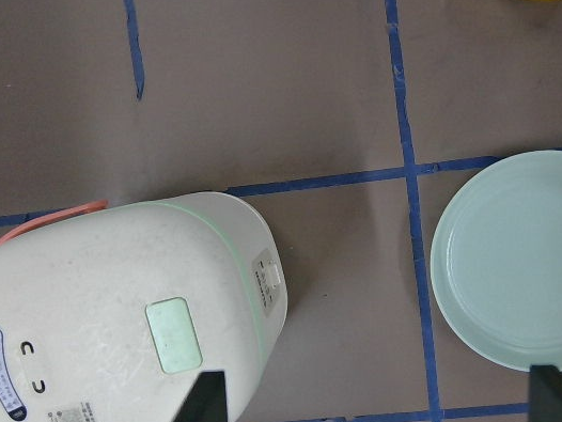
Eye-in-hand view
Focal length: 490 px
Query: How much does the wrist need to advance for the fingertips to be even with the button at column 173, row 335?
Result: I'd say 5.4in.
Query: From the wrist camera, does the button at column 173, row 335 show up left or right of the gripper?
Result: It's left for the button at column 173, row 335.
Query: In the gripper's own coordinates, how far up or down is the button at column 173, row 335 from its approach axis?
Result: Move the gripper 1.5in down.
